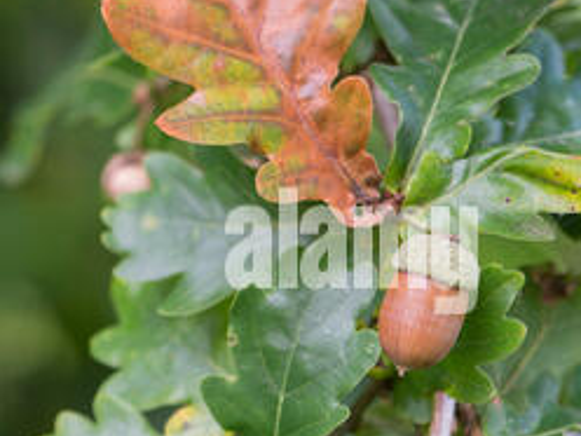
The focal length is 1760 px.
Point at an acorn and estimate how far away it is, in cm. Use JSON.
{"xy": [427, 298], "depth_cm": 34.9}
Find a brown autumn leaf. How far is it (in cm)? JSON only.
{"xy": [249, 31], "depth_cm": 35.3}
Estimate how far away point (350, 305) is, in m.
0.364
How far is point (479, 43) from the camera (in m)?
0.387
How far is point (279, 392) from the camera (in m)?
0.370
